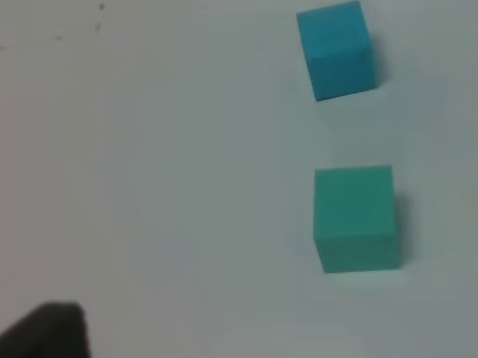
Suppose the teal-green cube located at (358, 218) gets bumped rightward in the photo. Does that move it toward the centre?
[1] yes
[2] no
[2] no
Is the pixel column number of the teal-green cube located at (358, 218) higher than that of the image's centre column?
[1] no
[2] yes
[2] yes
